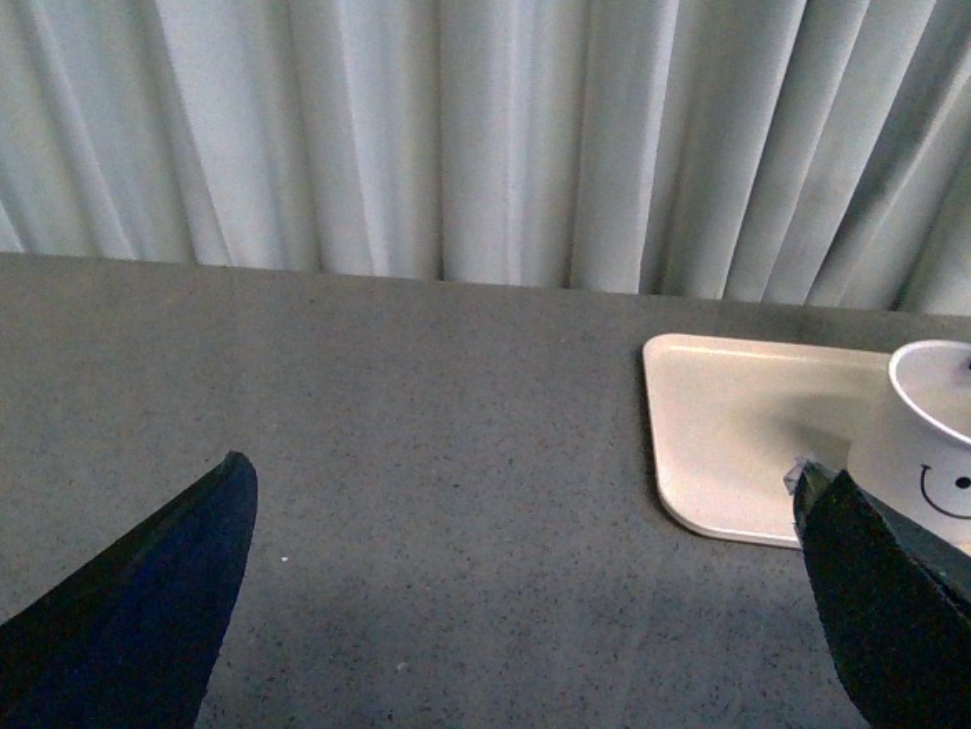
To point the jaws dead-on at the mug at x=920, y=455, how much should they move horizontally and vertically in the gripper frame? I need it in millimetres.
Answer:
252 mm to the right / 173 mm down
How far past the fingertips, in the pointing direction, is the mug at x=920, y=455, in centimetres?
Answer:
Approx. 21.1 cm
